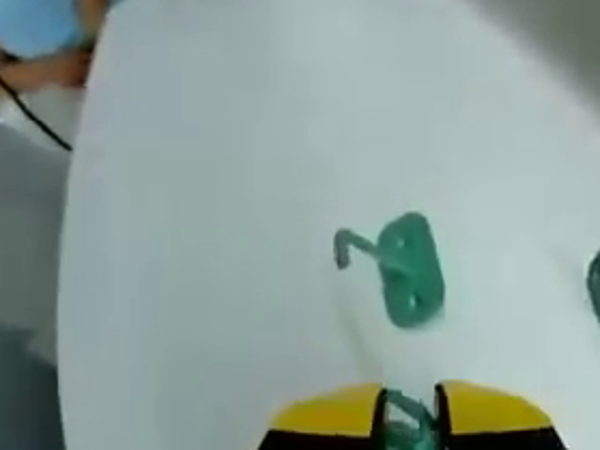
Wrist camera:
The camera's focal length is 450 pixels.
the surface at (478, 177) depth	0.179m
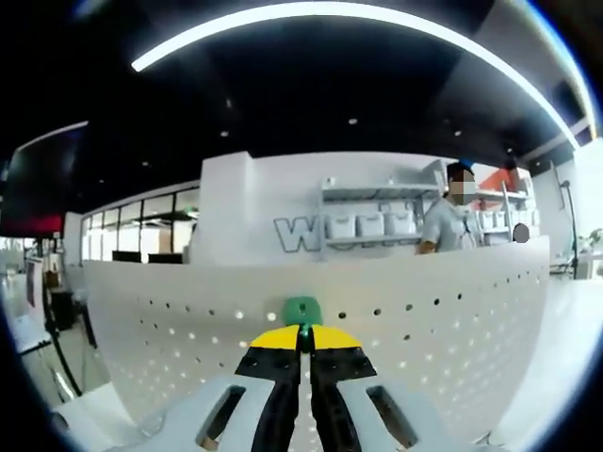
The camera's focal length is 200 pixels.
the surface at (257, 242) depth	2.663m
